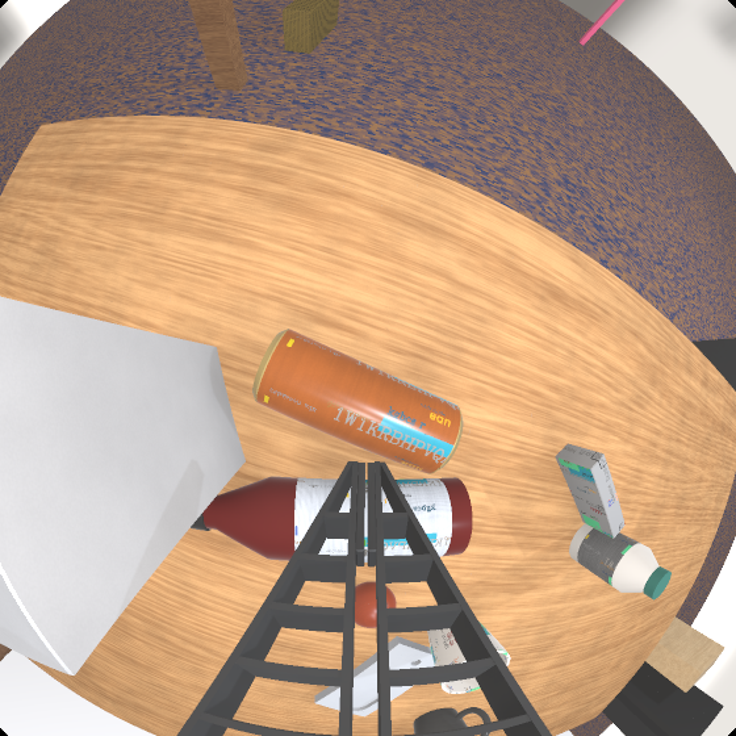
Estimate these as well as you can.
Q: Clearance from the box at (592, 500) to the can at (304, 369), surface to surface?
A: 13.0 cm
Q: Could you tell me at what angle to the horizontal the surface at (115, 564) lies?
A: 90 deg
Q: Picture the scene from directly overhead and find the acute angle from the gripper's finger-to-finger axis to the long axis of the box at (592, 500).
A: 55 deg
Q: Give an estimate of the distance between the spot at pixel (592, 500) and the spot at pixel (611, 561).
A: 7.3 cm
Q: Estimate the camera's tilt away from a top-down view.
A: 8 deg
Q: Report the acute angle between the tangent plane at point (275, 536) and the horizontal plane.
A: 3 deg
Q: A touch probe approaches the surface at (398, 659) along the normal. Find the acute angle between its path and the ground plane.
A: 90 deg
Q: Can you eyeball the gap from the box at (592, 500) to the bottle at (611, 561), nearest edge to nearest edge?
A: 0.5 cm
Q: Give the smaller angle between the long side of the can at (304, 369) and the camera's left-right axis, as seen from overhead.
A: 24 deg
